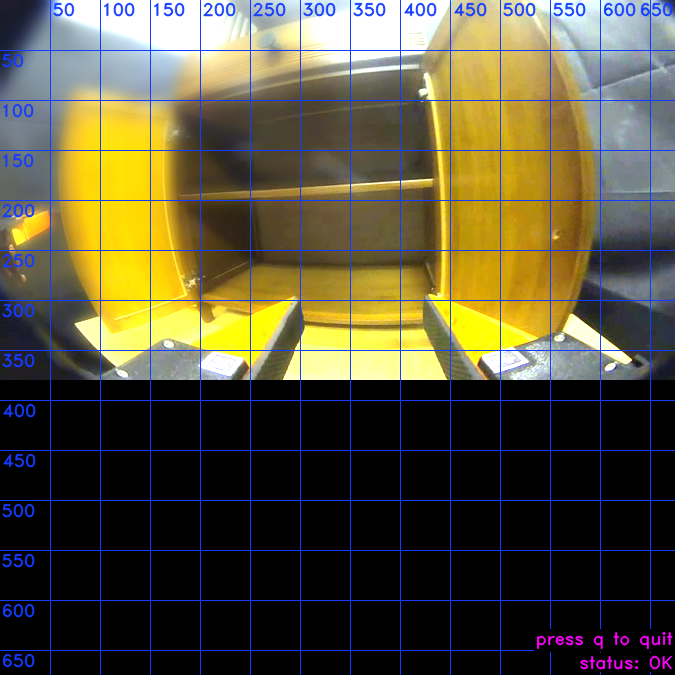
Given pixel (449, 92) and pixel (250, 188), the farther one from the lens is pixel (250, 188).
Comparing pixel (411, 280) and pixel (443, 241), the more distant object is pixel (411, 280).
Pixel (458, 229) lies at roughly 32.9 centimeters from the camera.
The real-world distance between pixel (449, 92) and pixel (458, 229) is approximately 22.6 centimeters.
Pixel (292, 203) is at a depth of 82.1 centimeters.
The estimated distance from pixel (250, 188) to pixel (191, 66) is 48.3 centimeters.
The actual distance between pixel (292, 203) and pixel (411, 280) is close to 45.9 centimeters.
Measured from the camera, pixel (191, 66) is 47.6 centimeters away.
